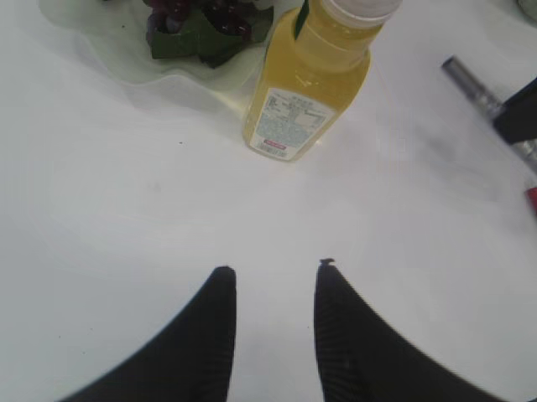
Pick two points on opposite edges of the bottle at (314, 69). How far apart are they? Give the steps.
True span ≈ 5.7 cm
Edge pixels: (268, 48), (358, 89)
Apparent span = √((358 − 268)² + (89 − 48)²) = 99 px
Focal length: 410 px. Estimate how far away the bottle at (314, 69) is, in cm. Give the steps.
Depth = focal length × true span ÷ apparent span = 410 × 5.7 ÷ 99 = 23.6 cm
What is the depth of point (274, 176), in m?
0.36
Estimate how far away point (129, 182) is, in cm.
33.2
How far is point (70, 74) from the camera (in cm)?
34.0
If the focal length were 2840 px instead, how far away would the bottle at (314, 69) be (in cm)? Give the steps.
Depth = focal length × true span ÷ apparent span = 2840 × 5.7 ÷ 99 = 163.5 cm
